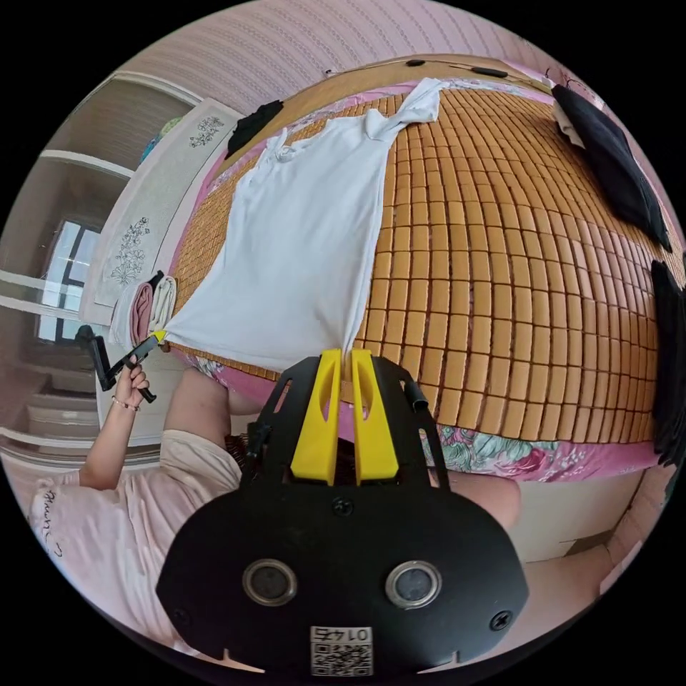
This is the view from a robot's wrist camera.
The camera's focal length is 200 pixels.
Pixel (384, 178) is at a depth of 233mm.
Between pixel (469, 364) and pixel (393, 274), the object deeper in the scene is pixel (393, 274).
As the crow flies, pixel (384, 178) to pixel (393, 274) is 166mm.
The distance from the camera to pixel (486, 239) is 177mm.
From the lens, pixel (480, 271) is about 180mm away.
